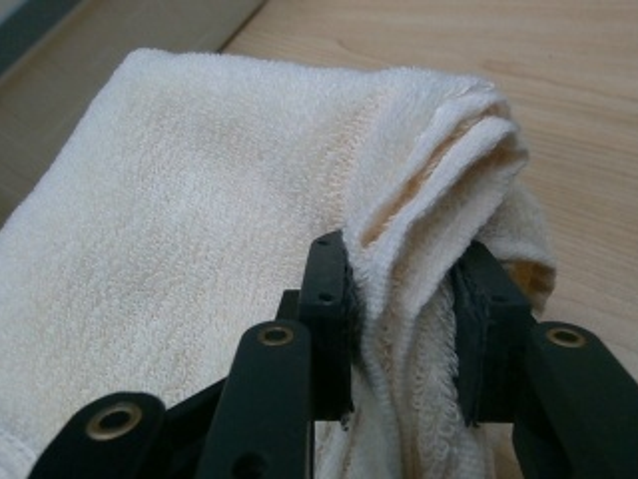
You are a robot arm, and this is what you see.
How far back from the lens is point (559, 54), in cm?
approximately 18.2 centimeters
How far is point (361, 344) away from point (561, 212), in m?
approximately 0.106 meters
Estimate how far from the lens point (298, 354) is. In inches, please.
approximately 2.6 inches
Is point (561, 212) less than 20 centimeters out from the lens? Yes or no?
yes
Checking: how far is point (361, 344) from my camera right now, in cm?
approximately 8.2 centimeters
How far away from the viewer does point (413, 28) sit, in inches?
approximately 9.0 inches
